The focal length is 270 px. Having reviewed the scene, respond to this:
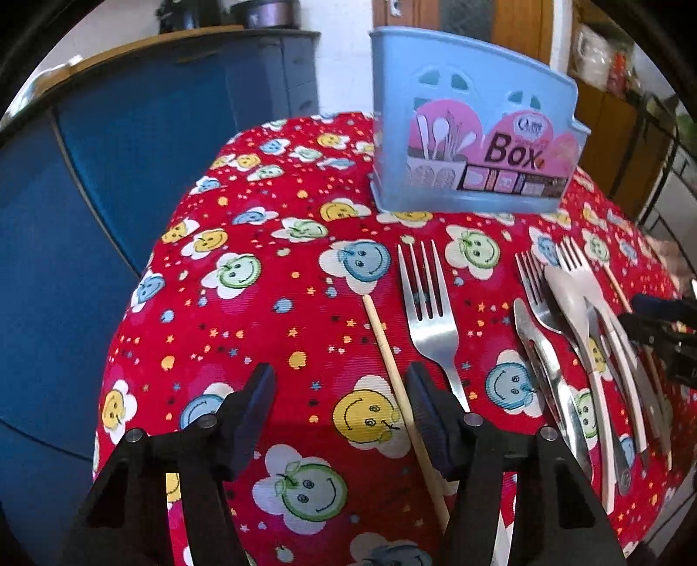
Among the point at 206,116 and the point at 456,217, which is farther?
the point at 206,116

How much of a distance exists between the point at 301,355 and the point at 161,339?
88 millimetres

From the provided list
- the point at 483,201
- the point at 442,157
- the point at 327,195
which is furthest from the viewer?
the point at 327,195

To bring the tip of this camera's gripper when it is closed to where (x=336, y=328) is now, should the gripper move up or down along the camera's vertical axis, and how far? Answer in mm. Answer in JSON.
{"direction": "up", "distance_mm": 19}

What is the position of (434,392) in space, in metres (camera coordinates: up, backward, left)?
(-0.033, -0.087, -0.032)

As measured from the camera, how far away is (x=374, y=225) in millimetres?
173

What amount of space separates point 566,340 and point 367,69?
1.434 m

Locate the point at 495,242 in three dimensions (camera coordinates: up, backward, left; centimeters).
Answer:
(3.7, -15.5, -10.1)

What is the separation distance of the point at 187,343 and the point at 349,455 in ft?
0.337

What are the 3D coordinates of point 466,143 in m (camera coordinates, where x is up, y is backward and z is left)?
(0.104, -0.144, -0.083)

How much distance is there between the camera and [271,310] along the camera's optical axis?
139mm

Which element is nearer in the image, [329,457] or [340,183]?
[329,457]

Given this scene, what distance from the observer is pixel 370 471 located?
9.4 cm

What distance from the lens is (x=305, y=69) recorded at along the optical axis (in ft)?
2.882

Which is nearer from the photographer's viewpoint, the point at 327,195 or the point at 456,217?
the point at 456,217

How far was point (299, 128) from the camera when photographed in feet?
1.054

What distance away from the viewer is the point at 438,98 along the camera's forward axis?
0.122 m

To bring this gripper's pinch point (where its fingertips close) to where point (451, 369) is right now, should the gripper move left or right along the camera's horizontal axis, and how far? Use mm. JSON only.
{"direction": "right", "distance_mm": 53}

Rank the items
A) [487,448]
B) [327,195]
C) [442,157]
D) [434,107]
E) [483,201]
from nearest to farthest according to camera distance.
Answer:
1. [487,448]
2. [434,107]
3. [442,157]
4. [483,201]
5. [327,195]

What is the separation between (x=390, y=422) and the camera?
0.348 ft

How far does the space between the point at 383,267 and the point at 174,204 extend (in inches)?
21.15

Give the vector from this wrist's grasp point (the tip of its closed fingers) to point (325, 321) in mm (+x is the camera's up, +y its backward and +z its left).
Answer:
(23, -5, 9)

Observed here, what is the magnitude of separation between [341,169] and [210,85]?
1.759ft

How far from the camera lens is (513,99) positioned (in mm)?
112

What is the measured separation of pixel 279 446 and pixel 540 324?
0.513 ft

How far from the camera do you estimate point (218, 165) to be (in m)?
0.290

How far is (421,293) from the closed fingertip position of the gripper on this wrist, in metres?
0.057
